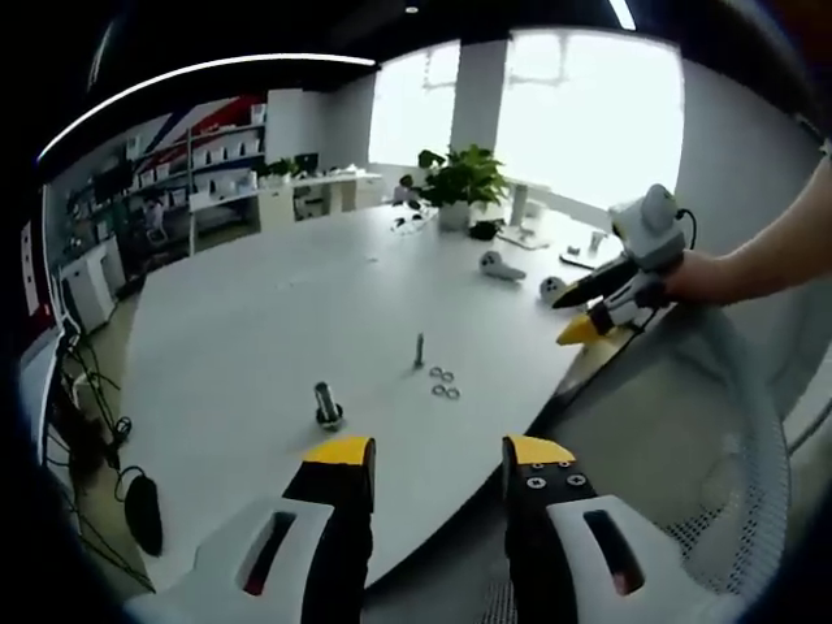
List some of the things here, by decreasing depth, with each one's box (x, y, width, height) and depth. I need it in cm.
white cabinet: [354, 177, 31, 32]; 318.4 cm
green potted plant: [255, 157, 44, 30]; 259.2 cm
white cabinet: [257, 187, 38, 44]; 238.3 cm
green potted plant: [416, 144, 92, 86]; 91.6 cm
white VR controller: [480, 251, 46, 30]; 70.2 cm
white VR controller: [540, 277, 26, 29]; 61.9 cm
large metal bolt: [315, 382, 28, 47]; 29.2 cm

